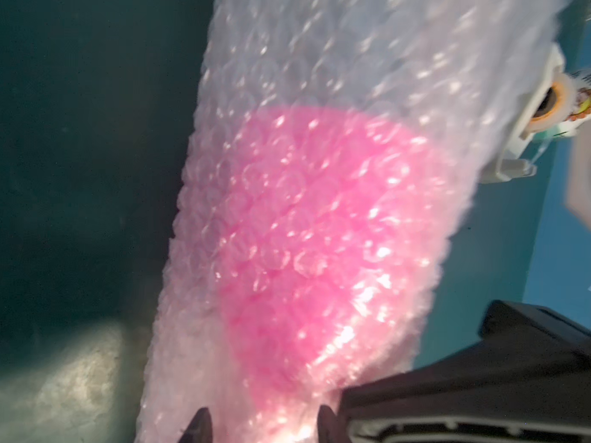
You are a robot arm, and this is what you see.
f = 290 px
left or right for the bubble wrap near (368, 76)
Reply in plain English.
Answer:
Confirmed: right.
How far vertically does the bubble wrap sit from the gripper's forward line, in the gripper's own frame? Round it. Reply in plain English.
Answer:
0.09 m up.
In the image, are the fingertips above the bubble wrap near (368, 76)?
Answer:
No.
